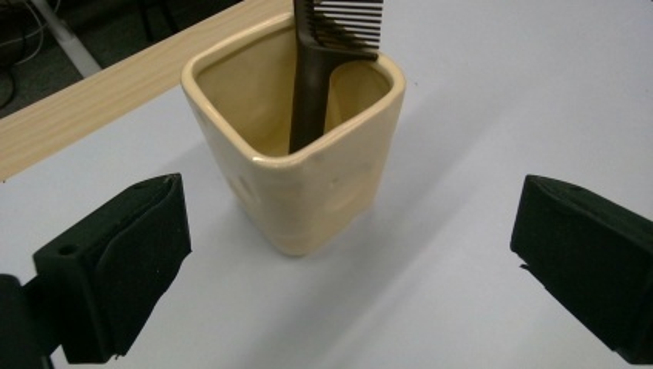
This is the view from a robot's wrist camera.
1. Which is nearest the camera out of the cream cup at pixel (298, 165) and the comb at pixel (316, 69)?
The cream cup
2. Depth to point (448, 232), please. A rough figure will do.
23 centimetres
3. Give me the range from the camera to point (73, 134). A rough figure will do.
30 centimetres
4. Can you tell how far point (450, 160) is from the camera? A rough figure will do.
26 centimetres
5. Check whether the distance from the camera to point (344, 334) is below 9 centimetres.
No
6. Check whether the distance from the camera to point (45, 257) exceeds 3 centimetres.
Yes
